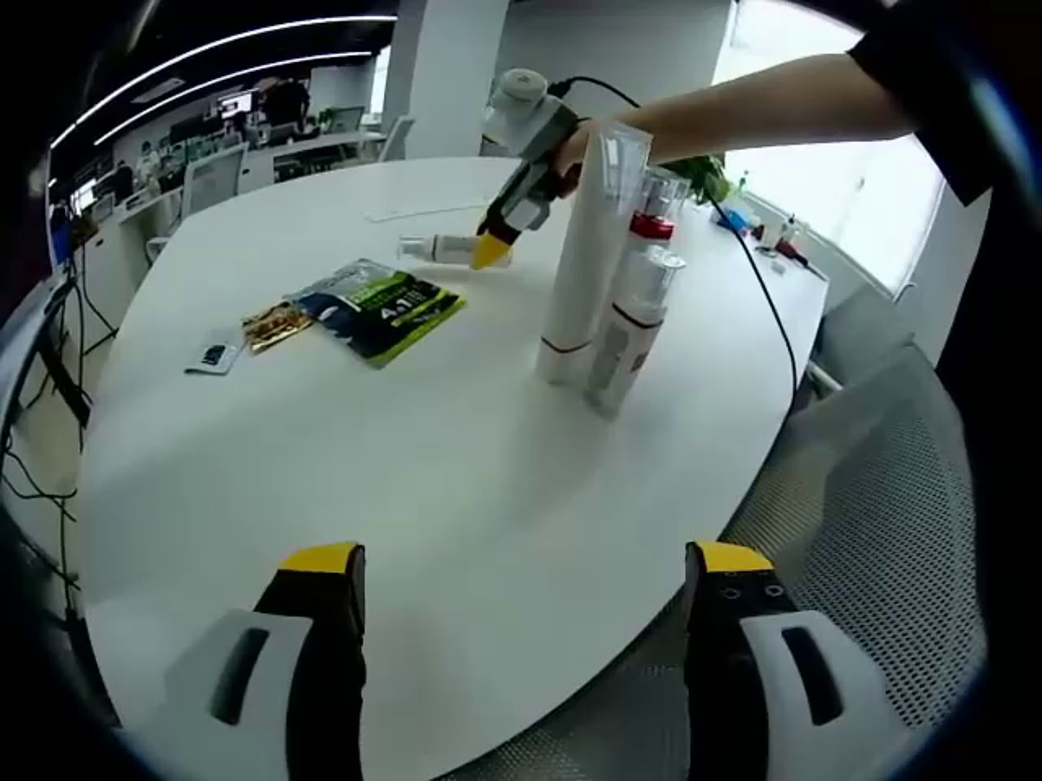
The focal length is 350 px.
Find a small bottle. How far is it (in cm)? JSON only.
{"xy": [630, 324], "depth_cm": 19.6}
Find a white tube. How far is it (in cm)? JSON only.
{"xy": [616, 153], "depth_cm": 14.8}
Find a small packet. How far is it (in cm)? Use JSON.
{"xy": [277, 324], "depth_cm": 25.9}
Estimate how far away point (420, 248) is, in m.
0.333
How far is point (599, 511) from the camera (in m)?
0.196
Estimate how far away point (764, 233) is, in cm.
94.4
